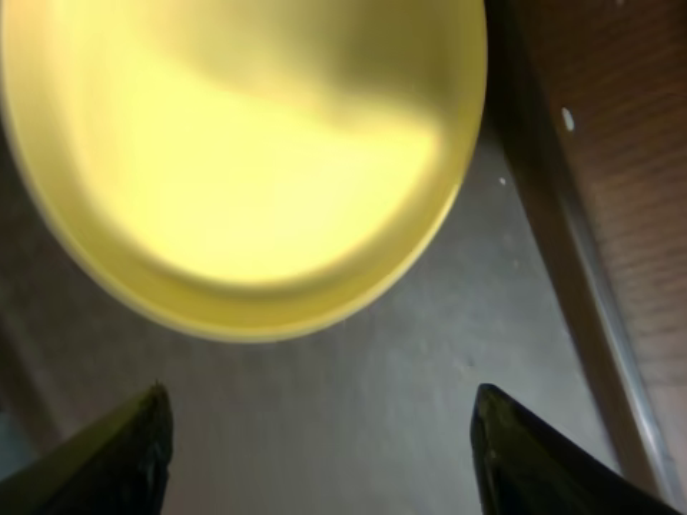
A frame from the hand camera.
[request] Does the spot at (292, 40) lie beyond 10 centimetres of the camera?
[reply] Yes
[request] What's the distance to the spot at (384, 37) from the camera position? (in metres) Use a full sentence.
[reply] From the lens, the spot at (384, 37) is about 0.153 metres away.
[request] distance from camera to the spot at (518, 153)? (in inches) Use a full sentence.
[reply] The spot at (518, 153) lies at roughly 6.1 inches from the camera.
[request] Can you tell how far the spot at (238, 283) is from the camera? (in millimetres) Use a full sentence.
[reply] The spot at (238, 283) lies at roughly 191 millimetres from the camera.
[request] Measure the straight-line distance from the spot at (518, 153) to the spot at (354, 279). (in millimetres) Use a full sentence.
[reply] The spot at (518, 153) and the spot at (354, 279) are 70 millimetres apart.
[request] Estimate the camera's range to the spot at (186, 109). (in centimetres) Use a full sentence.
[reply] The spot at (186, 109) is at a depth of 17.9 centimetres.
